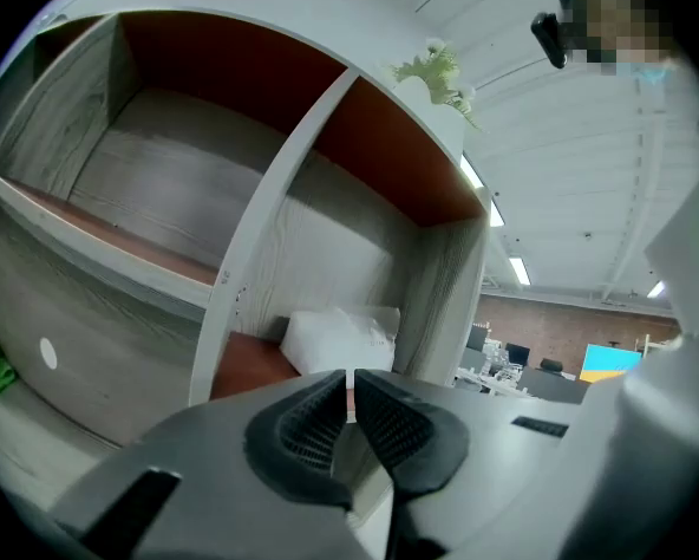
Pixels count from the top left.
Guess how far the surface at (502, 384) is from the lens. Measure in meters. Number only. 1.27
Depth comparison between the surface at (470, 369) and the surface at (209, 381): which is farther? surface at (470, 369)
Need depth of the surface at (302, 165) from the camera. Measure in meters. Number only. 0.21
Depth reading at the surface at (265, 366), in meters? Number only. 0.14
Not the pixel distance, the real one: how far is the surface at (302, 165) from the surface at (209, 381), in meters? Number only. 0.25
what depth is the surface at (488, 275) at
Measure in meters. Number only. 3.44
